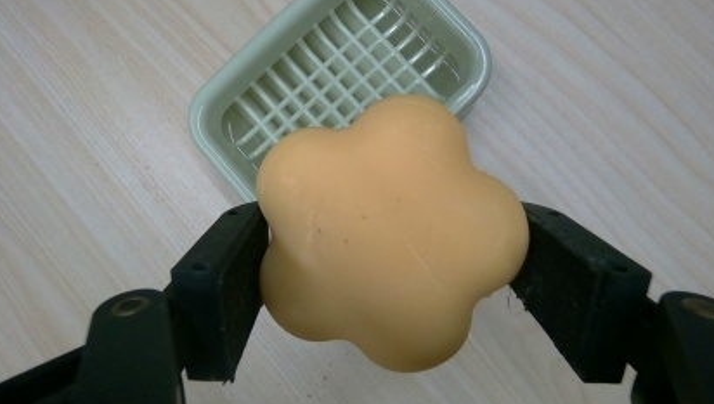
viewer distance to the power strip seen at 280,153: Power strip not found.
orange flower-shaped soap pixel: 390,231
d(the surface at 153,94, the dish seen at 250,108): 64mm.
